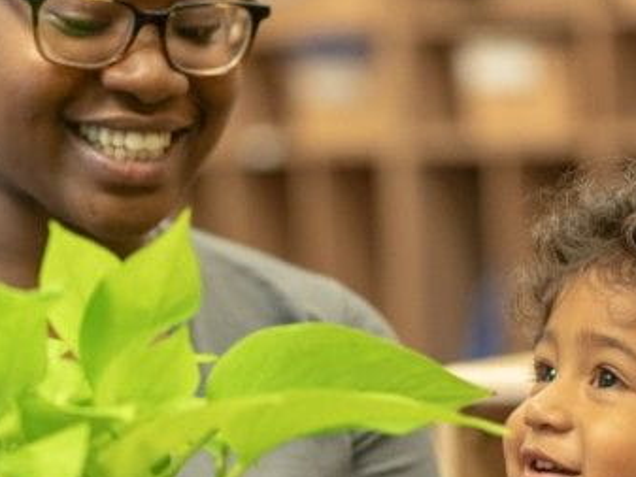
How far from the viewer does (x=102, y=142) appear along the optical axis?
1929 mm

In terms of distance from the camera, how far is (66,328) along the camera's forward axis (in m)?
1.20

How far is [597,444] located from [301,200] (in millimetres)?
4944

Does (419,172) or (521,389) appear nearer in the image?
(521,389)

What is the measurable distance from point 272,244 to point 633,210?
499 centimetres

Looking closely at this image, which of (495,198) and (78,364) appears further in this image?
(495,198)

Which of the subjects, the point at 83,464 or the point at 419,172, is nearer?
the point at 83,464

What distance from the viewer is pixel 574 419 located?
1.64 m

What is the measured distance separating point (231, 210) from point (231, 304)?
181 inches

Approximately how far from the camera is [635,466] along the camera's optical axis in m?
1.64

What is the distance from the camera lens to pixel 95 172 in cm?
193

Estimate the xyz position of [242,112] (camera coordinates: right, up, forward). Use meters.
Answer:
(-0.21, 0.34, 6.60)

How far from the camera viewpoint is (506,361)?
2.42 m

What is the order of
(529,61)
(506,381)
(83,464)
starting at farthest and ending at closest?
(529,61)
(506,381)
(83,464)

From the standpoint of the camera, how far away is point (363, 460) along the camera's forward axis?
6.75ft

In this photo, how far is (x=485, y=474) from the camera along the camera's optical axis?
2348mm

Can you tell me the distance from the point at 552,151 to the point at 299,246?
928 millimetres

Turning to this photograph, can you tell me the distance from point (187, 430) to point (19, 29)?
87 centimetres

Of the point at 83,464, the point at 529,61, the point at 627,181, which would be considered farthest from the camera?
the point at 529,61

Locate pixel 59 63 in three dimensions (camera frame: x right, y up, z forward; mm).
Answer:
(-203, 138, 1903)

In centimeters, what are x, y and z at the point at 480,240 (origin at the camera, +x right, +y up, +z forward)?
(43, -1, 645)

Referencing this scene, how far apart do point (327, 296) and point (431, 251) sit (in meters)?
4.22

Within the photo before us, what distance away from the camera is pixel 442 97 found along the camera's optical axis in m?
6.32
